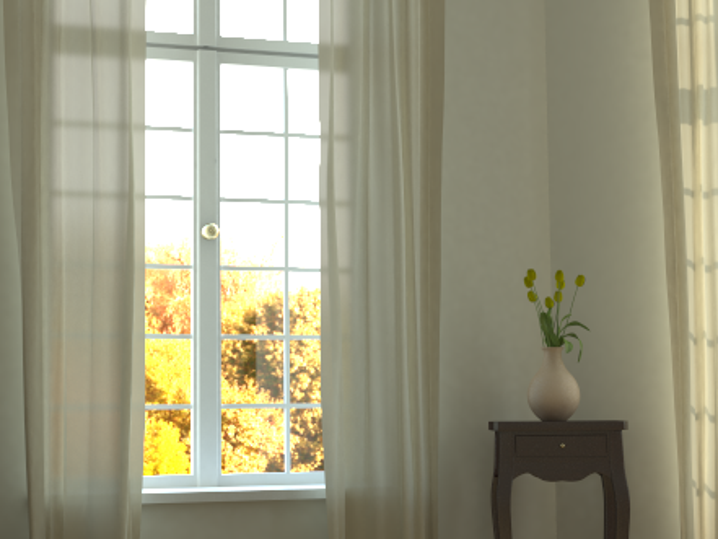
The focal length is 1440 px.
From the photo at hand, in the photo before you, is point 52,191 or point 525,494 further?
point 525,494

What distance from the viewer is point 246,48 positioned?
20.2 ft

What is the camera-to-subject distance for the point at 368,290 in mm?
5737

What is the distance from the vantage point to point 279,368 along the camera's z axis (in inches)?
240

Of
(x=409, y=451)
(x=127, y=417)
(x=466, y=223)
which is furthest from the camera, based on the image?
(x=466, y=223)

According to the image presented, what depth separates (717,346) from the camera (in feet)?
18.6

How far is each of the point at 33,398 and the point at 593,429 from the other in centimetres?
214

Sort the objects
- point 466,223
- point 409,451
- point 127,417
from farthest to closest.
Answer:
1. point 466,223
2. point 409,451
3. point 127,417

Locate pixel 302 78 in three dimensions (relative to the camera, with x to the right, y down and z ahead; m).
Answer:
(-0.25, -0.83, 6.26)

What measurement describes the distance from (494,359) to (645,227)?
0.84 metres

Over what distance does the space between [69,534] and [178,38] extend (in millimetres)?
2126

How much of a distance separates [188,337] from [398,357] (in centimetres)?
90

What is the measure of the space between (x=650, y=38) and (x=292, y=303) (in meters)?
1.88

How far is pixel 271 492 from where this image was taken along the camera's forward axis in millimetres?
5660

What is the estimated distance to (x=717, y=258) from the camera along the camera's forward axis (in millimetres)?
5703

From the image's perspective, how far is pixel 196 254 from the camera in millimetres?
6012

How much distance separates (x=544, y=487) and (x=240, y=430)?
1305mm

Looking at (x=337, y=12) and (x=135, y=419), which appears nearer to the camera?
(x=135, y=419)

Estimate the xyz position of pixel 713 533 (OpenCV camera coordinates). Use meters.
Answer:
(1.37, 1.02, 5.58)

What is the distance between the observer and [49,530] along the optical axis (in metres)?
5.28

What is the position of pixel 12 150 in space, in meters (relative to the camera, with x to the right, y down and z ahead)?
(-1.29, -0.44, 5.36)

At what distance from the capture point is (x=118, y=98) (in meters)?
5.45

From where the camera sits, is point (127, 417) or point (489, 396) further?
point (489, 396)
